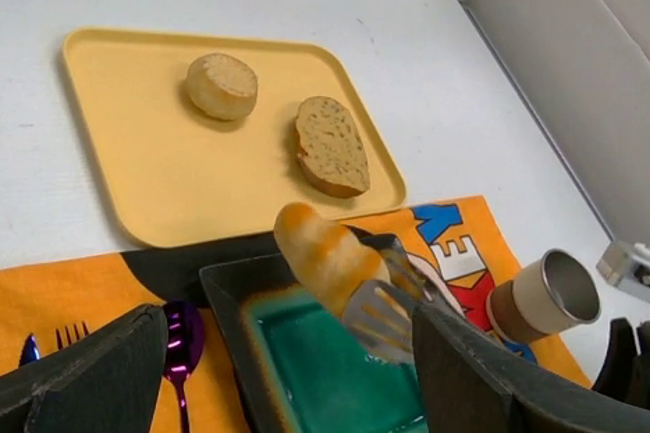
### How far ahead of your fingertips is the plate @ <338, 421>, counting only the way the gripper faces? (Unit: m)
0.079

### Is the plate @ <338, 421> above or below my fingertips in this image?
Below.

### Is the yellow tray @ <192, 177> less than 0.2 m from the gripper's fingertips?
No.

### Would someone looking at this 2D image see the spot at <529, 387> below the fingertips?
Yes.

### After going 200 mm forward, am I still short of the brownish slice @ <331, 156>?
Yes.

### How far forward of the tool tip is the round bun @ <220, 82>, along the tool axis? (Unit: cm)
33.3

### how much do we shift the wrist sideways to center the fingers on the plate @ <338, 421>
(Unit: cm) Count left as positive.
-2.8

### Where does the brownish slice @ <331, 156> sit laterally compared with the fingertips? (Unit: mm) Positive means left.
-28

